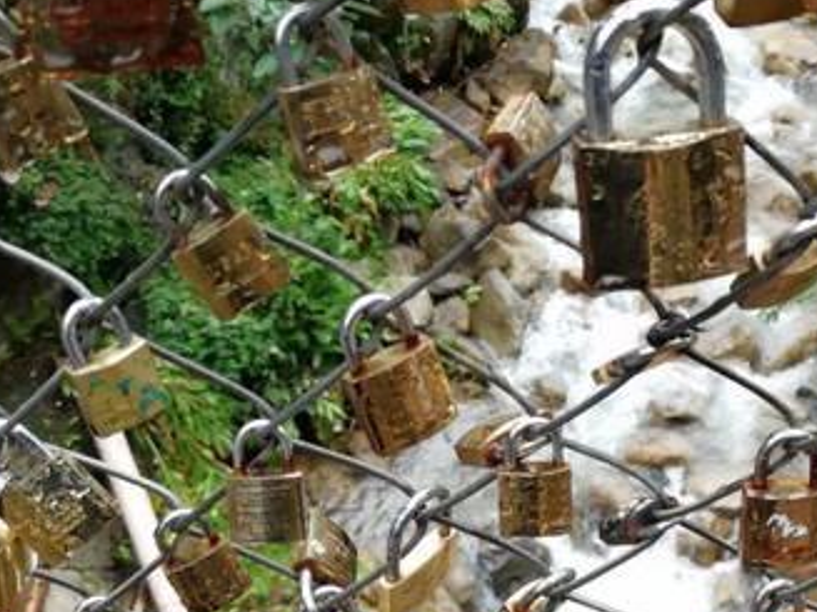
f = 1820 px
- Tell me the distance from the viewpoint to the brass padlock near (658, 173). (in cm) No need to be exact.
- 47 cm, roughly.
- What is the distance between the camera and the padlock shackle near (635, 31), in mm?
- Depth: 461 mm.
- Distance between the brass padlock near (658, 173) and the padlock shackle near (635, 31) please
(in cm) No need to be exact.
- It's about 4 cm.
